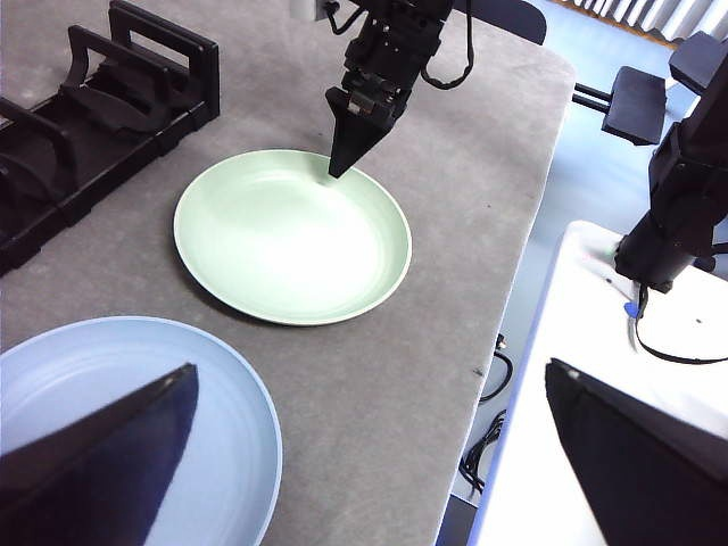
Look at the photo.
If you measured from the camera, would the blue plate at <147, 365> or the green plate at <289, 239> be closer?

the blue plate

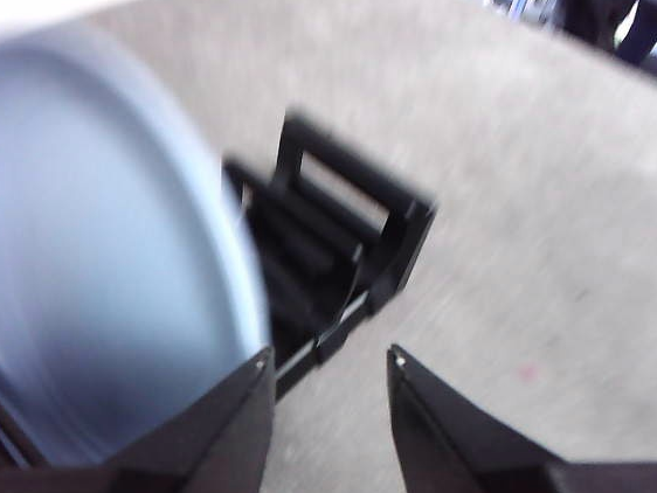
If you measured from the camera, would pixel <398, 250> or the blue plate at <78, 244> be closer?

the blue plate at <78, 244>

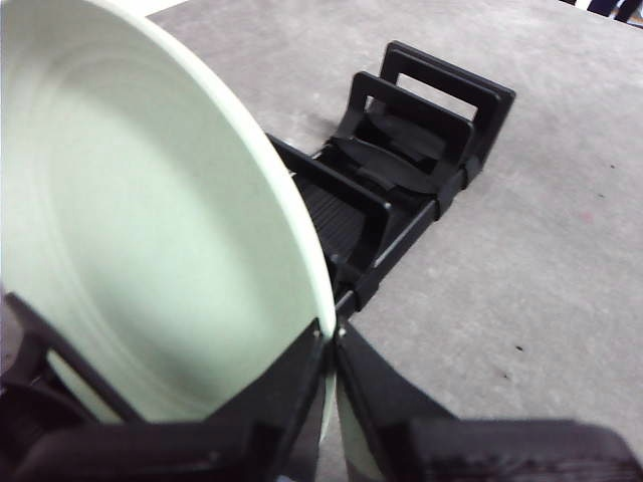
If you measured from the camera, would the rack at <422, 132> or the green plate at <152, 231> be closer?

the green plate

